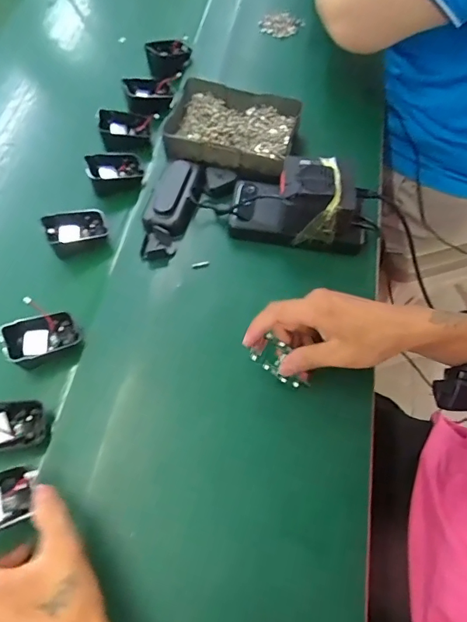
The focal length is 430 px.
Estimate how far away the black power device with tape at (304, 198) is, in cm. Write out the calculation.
Endpoints: (228, 230), (364, 230)
True span ≈ 15.3 cm
Span in pixels = 364 − 228 = 136 px
Distance = focal length × true span / span in pixels = 430 × 15.3 / 136 = 48.4 cm
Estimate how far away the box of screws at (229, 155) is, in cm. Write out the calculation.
Endpoints: (166, 119), (292, 146)
True span ≈ 16.6 cm
Span in pixels = √((292 − 166)² + (146 − 119)²) = 129 px
Distance = focal length × true span / span in pixels = 430 × 16.6 / 129 = 55.3 cm
